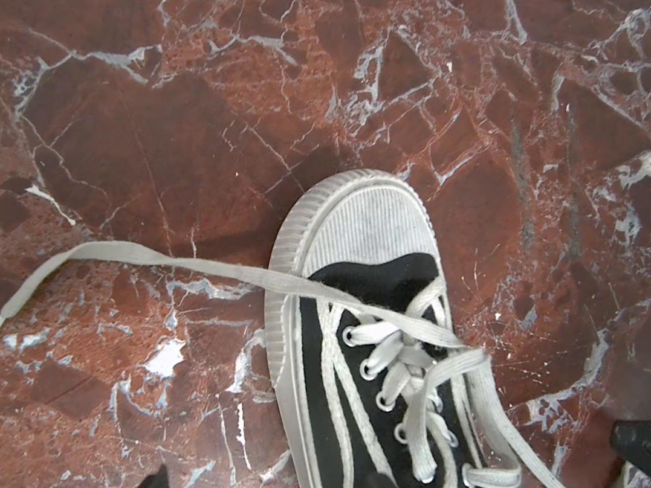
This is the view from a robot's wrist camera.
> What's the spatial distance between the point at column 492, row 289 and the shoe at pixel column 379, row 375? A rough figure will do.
Approx. 130 mm.
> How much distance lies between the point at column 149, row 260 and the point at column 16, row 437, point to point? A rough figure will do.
Approx. 97 mm.
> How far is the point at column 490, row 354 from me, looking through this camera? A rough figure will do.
Approx. 275 mm.
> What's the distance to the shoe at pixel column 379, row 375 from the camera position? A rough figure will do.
Approx. 187 mm.
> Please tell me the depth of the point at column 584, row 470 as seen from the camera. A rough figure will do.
Approx. 292 mm.
